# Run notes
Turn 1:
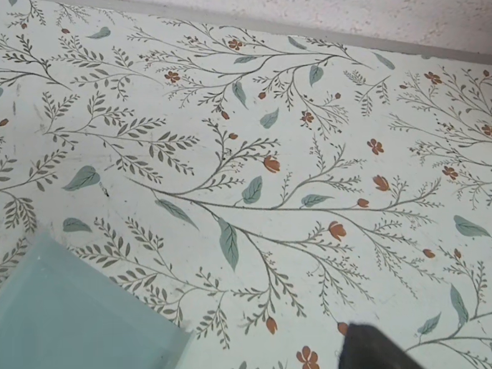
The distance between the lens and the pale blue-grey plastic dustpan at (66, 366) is 10.7 inches.
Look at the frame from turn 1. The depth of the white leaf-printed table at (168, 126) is 15.4 inches.
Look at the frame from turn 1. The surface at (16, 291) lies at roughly 10.6 inches from the camera.
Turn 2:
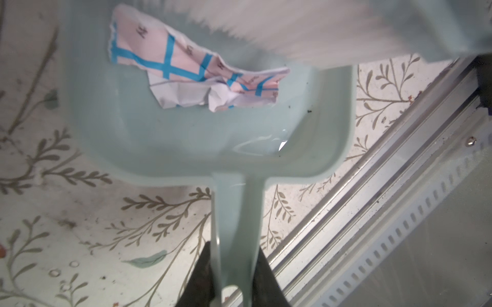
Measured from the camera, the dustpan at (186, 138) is 3.6 inches away.
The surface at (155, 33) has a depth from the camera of 3.0 inches.
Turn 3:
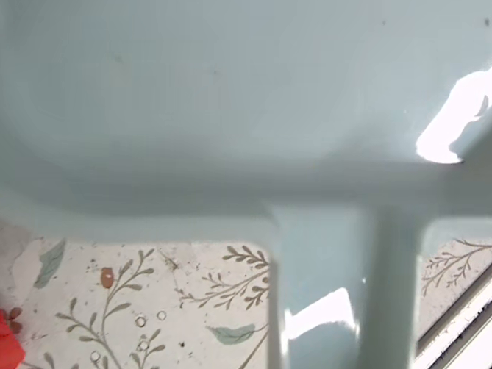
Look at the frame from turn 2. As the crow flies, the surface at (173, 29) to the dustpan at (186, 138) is 1.9 inches.
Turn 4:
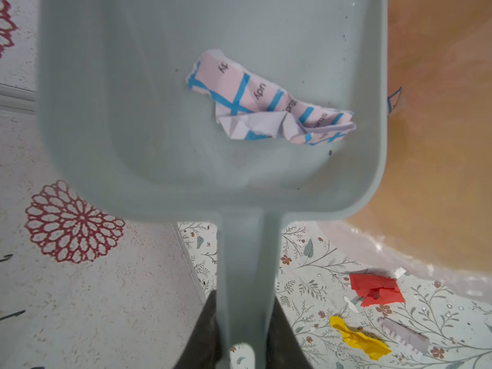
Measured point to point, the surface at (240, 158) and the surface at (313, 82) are 2.1 inches apart.
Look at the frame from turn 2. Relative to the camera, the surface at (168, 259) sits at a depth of 5.0 inches.
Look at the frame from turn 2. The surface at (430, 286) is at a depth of 10.0 inches.
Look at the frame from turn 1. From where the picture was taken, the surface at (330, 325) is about 14.1 inches away.
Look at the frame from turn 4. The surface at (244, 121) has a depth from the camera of 3.8 inches.
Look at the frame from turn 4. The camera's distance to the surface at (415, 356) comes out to 12.6 inches.
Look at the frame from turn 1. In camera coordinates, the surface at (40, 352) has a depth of 10.5 inches.
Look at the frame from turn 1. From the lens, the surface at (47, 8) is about 16.1 inches away.
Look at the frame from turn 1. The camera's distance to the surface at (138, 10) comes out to 18.0 inches.
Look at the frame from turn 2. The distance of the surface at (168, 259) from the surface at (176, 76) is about 4.6 inches.
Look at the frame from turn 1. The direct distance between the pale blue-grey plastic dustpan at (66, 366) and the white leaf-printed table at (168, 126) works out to 8.0 inches.
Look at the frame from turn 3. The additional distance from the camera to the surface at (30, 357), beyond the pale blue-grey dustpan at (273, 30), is 8.5 inches.
